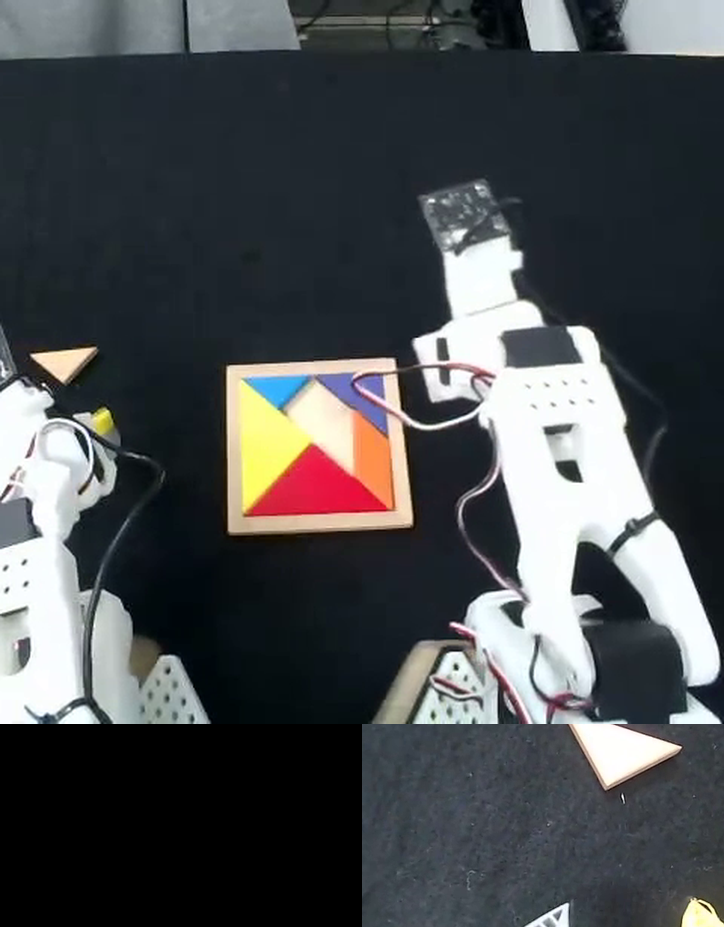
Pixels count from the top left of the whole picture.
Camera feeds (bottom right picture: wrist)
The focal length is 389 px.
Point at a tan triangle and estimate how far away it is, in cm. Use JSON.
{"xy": [620, 746], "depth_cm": 15.7}
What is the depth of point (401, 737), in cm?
16.0
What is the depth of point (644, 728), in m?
0.17
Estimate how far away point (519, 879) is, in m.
0.16
